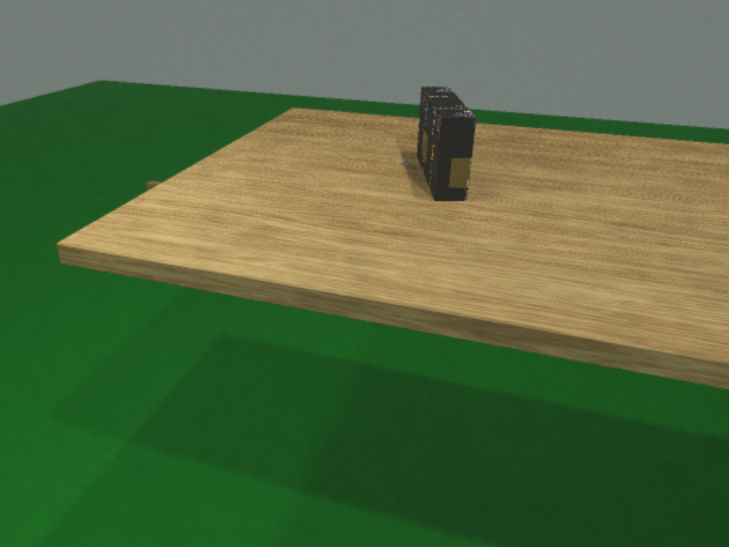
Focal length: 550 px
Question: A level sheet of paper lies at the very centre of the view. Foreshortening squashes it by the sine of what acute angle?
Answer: around 30 degrees

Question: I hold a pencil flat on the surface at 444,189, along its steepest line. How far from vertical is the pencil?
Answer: around 0 degrees

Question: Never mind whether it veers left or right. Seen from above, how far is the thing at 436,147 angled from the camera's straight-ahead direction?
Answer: around 3 degrees

